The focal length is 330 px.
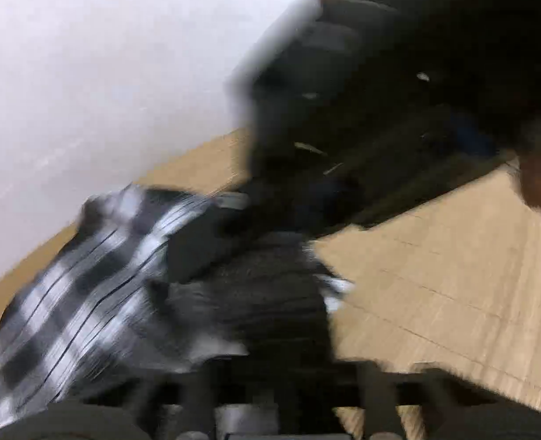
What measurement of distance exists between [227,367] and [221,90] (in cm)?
81.9

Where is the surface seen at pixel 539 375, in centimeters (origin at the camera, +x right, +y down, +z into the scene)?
(24.9, 13.6, 20.6)

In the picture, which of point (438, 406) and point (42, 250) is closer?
point (438, 406)

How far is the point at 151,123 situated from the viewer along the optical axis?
701mm

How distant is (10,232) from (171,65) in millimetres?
498

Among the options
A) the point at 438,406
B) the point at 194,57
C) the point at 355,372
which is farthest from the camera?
the point at 194,57

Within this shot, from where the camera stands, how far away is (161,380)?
3.24 inches

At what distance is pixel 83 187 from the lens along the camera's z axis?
621 mm

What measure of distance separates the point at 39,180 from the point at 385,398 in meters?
0.689

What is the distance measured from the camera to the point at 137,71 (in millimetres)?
638

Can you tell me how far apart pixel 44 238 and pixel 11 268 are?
0.099 metres

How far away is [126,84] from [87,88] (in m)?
0.090

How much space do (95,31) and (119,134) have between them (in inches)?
9.53

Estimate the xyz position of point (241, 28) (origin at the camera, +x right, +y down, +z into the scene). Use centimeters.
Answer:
(-8.5, -52.2, 79.3)

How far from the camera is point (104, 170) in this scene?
64.8cm

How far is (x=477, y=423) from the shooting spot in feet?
0.168

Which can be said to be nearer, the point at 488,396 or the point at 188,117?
the point at 488,396

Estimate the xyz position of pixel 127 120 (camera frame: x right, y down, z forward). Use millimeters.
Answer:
(-312, -222, 657)

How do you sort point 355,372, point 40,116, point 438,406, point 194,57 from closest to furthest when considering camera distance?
point 438,406, point 355,372, point 40,116, point 194,57

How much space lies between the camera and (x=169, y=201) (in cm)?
44.3

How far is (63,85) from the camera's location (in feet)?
1.736

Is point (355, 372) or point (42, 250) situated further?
point (42, 250)

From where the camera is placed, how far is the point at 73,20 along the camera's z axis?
0.494 m
